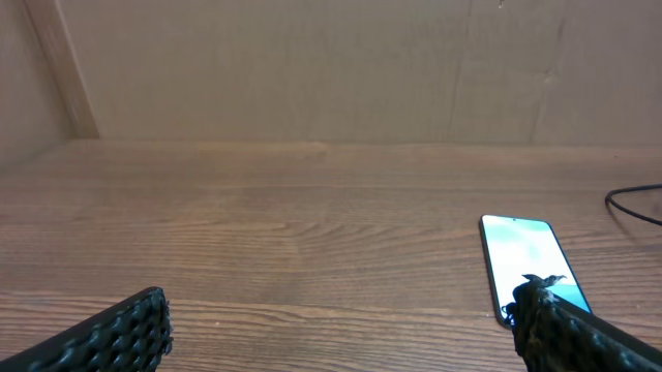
Question: Is the spot at (208,350) more than 10 centimeters from where the picture was taken? Reply YES or NO.
Answer: YES

Question: Find the depth of the spot at (558,309).
Answer: 7.8 centimeters

Question: How far does the spot at (116,42) lie from the point of view of this shot?
Answer: 56.4 centimeters

